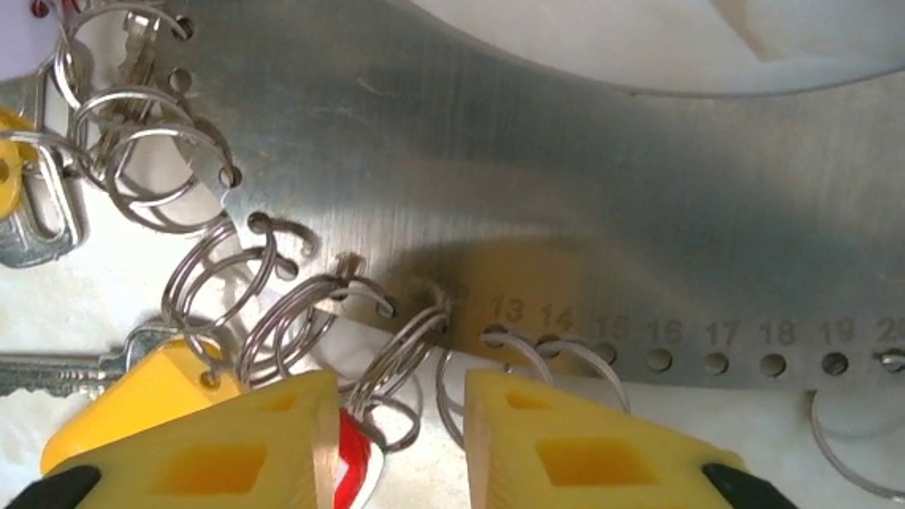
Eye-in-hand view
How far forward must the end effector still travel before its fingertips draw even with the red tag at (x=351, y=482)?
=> 1 cm.
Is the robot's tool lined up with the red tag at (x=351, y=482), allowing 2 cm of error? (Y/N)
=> N.
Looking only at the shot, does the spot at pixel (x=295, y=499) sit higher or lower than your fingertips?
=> Lower.
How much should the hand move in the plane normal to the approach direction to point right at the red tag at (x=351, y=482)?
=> Left 1 cm; down 3 cm.
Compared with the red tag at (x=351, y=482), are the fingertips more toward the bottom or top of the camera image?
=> Top.
